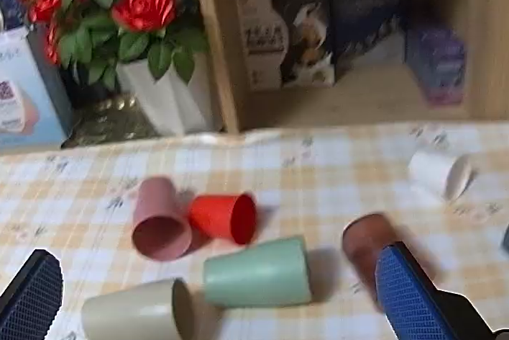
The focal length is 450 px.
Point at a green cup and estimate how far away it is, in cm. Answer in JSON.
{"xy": [267, 273], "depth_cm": 42.1}
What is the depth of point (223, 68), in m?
0.65
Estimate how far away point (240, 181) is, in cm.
63.6
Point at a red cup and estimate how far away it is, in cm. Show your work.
Location: (220, 215)
Endpoints: (190, 219), (256, 219)
Size in pixels = 256 - 190 = 66 px
Physical size ≈ 8.1 cm
Distance = focal length · physical size / size in pixels = 450 · 8.1 / 66 = 55.2 cm
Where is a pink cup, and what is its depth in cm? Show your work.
Location: (159, 234)
Endpoints: (162, 176), (162, 260)
Size in pixels = 260 - 176 = 84 px
Physical size ≈ 10.8 cm
Distance = focal length · physical size / size in pixels = 450 · 10.8 / 84 = 57.9 cm
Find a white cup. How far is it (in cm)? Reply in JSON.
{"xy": [439, 172], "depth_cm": 50.5}
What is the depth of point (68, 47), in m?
0.58
